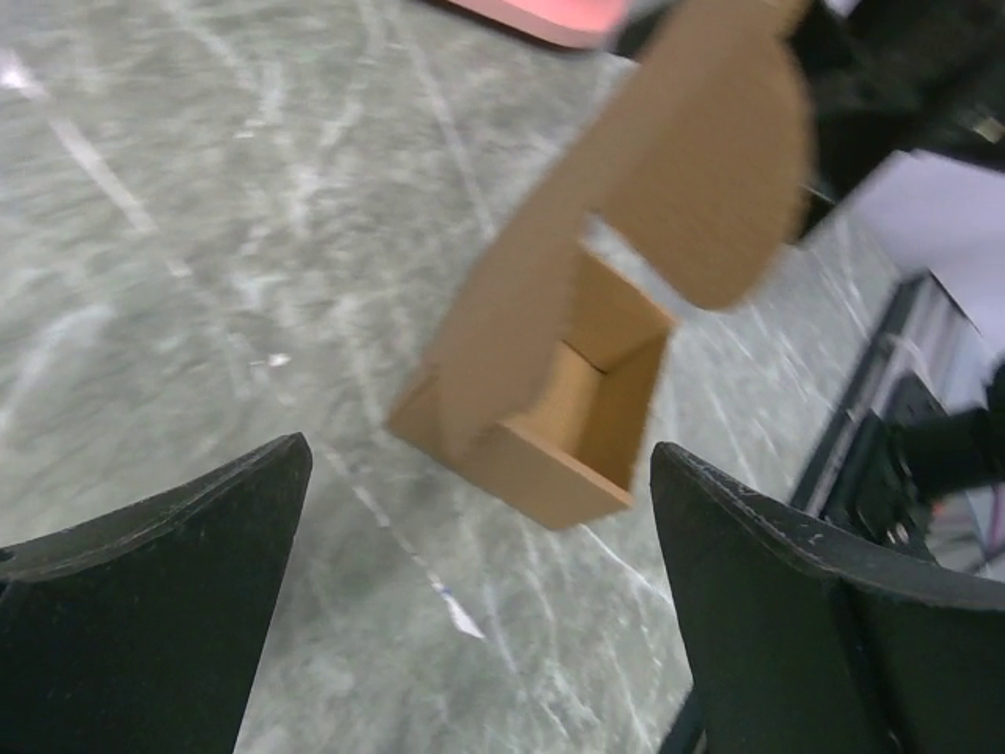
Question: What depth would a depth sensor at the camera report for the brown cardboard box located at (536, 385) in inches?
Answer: 6.8 in

